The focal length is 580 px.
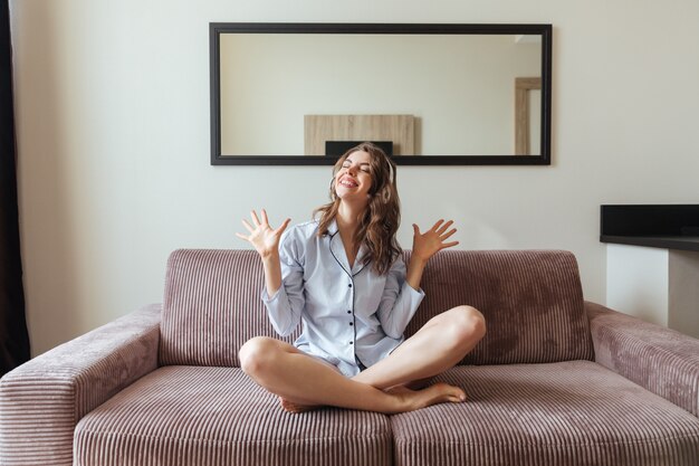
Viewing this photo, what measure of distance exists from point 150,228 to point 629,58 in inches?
87.9

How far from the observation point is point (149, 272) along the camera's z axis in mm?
2566

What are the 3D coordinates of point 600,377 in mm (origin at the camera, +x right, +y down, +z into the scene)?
(764, 439, 1778)

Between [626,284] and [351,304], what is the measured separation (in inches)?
53.0

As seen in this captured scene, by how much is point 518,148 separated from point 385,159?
93 centimetres

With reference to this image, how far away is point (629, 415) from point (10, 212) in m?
2.40

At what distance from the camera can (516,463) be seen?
1377mm

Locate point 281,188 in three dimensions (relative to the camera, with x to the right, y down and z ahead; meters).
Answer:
(-0.30, -0.20, 2.55)

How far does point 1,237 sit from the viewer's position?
2373 mm

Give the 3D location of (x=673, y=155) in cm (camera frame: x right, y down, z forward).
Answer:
(145, -34, 261)

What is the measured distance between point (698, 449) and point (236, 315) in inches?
53.8

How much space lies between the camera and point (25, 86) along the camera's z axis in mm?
2514

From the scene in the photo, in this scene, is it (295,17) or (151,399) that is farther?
(295,17)

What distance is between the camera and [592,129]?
8.45ft

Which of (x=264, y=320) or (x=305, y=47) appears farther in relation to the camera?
(x=305, y=47)

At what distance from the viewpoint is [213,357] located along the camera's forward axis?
194 cm

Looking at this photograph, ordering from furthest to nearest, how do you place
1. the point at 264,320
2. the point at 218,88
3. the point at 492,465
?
the point at 218,88 → the point at 264,320 → the point at 492,465

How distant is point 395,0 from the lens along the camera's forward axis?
2.53 m

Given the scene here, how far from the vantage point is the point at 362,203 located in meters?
1.86

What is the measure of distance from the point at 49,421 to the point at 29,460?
11cm

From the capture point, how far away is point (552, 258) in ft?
6.87

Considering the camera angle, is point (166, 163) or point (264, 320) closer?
point (264, 320)

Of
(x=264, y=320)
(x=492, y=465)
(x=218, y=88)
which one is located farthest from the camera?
(x=218, y=88)
